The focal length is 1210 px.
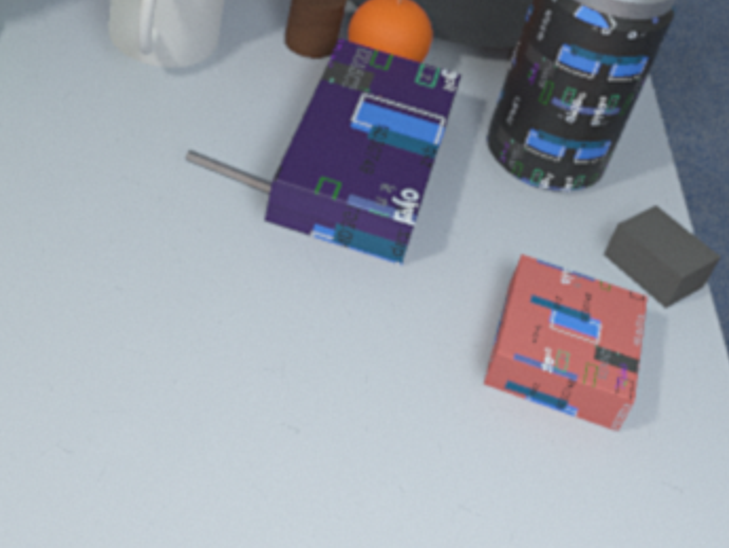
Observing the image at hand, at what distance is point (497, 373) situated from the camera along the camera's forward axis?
0.670 meters

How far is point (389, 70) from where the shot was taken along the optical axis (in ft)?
2.670

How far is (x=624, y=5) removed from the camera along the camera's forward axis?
71.0 centimetres

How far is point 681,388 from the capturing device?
2.331 ft

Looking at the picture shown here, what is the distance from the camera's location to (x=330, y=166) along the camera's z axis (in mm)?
730

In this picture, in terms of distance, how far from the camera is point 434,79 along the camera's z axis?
0.817 meters
